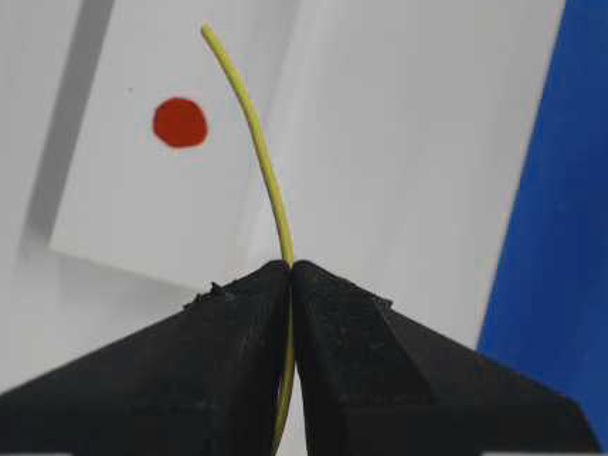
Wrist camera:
In this picture, how far from the camera is point [448, 323] (centimetres)? Digits only. 29.7
How far do you reckon point [448, 323] is from point [451, 108] (centimetres)? Digits only. 7.1
How far away from the viewer does point [9, 306] sit (centimetres)? Digits only. 28.3
Is point [350, 217] less than 50 centimeters from the camera? Return a boolean. True
how far away is point [9, 95] from the camera in this shot
Use centimetres. Digits only. 28.5
